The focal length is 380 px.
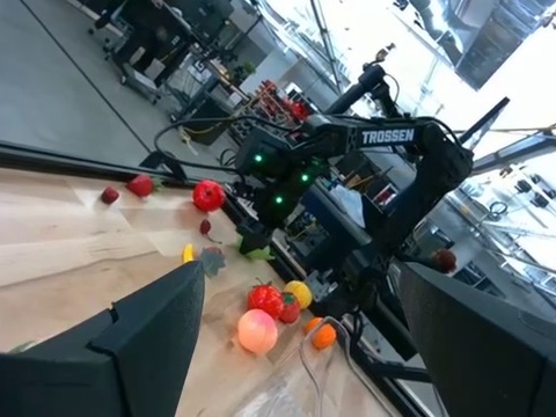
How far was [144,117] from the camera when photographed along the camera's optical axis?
3.049 meters

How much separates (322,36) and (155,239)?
4.264 metres

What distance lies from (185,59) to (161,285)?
4.235 meters

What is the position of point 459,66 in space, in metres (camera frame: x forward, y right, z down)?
(3.601, 1.724, -1.353)

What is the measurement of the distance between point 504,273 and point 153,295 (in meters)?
4.813

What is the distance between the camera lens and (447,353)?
3.28 inches

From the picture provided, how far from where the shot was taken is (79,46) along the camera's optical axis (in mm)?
3149

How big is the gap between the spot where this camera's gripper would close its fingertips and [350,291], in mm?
649

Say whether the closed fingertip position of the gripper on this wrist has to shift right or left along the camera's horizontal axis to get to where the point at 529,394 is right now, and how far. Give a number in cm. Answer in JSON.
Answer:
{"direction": "right", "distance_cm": 3.4}

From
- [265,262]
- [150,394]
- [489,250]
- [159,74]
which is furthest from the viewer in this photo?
[489,250]

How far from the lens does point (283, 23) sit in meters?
4.333

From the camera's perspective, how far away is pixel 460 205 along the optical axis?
421.7 cm

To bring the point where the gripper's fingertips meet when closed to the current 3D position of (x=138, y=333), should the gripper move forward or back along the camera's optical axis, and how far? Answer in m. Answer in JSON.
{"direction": "back", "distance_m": 0.046}

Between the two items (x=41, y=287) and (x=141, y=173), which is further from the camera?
(x=141, y=173)

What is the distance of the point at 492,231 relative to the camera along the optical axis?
412.7cm

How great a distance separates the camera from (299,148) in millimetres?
563

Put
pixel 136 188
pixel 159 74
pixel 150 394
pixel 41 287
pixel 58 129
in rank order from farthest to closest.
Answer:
pixel 159 74, pixel 58 129, pixel 136 188, pixel 41 287, pixel 150 394

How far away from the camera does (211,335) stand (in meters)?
0.423

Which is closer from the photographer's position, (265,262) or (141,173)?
(141,173)

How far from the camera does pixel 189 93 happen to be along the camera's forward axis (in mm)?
4002

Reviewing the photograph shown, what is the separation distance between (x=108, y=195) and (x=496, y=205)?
446.1cm

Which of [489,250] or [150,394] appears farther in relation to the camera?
[489,250]

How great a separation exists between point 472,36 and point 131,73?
3.091 m

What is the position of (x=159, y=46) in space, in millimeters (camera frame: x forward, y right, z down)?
(3654, -1169, -1587)

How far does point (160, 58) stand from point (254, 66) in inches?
38.98

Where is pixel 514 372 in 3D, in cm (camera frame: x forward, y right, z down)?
(6.4, 4.0, 2.8)

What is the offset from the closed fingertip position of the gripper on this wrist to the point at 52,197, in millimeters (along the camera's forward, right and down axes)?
(301, -260, -32)
